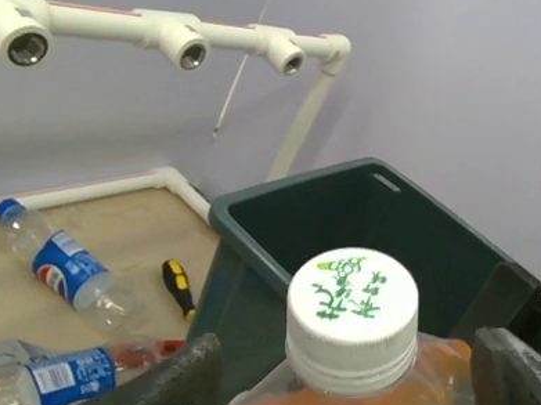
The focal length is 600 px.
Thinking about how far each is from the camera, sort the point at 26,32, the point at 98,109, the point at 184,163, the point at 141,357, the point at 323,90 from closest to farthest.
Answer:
the point at 26,32 < the point at 141,357 < the point at 323,90 < the point at 98,109 < the point at 184,163

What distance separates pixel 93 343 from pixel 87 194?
278 mm

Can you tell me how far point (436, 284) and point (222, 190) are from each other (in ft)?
1.906

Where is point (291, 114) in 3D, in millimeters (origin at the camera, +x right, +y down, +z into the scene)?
(38, -145, 1009)

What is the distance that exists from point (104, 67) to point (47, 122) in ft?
0.339

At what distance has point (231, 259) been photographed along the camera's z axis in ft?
1.521

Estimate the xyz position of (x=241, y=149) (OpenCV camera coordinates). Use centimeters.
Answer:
(-4.6, -9.2, 109.3)

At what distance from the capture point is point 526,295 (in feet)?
0.770

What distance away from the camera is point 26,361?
68.9cm

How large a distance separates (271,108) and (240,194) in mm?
570

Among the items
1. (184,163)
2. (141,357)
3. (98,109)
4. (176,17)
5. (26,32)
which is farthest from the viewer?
(184,163)

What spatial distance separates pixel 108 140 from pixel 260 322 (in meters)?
0.576

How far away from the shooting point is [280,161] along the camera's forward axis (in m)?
0.902

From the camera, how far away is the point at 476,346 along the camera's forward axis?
0.433 feet

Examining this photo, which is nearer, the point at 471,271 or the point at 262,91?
the point at 471,271

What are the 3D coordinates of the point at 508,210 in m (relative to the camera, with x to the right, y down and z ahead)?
(0.333, 0.010, 0.796)

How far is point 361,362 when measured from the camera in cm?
13.1

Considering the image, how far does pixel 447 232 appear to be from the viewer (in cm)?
61.4

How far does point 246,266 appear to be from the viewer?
0.453 m

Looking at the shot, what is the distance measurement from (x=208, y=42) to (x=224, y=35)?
0.025 metres

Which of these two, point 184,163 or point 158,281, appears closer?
point 158,281

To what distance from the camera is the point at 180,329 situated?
82.2cm

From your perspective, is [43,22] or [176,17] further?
[176,17]
